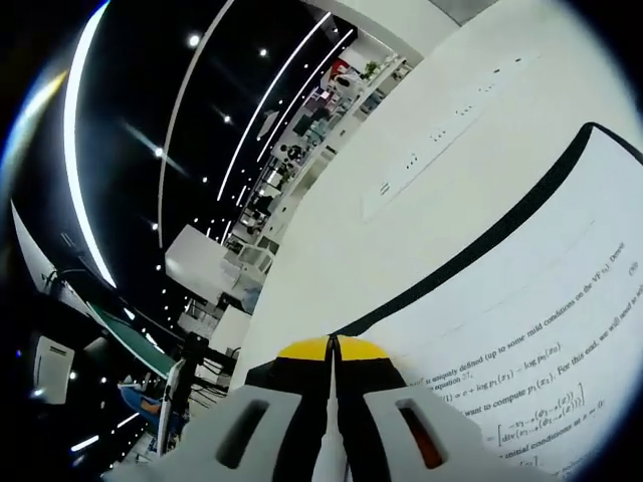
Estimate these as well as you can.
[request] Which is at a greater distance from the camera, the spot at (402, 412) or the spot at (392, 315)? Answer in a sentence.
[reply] The spot at (392, 315) sits farther back.
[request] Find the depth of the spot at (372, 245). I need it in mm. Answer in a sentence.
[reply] It's 185mm away.
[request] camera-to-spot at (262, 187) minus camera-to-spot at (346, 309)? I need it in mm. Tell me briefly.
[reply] Approximately 5048mm.
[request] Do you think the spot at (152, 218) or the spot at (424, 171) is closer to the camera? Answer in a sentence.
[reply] The spot at (424, 171) is the nearer one.
